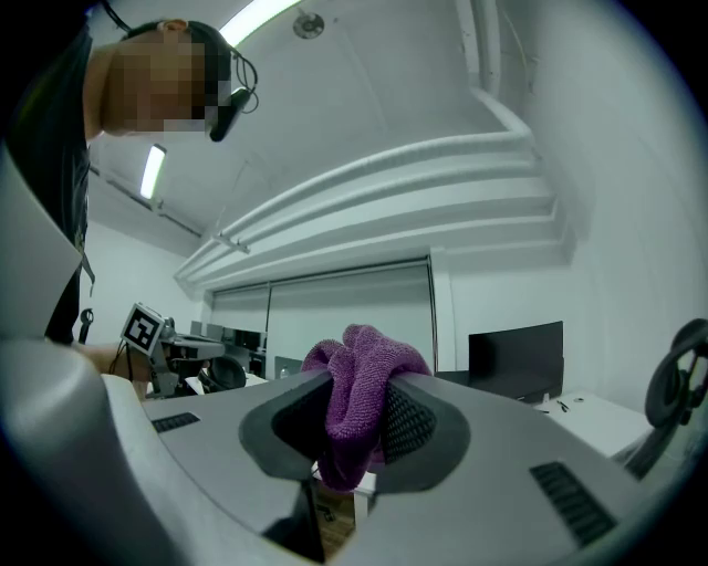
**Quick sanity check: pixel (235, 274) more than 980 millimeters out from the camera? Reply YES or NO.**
YES

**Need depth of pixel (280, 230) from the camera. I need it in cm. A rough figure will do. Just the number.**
123

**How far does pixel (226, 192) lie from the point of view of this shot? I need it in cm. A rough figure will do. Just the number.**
216

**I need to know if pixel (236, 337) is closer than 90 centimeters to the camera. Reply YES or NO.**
NO

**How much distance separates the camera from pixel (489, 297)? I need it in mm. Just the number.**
846

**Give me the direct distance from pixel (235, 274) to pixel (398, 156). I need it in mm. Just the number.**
2318

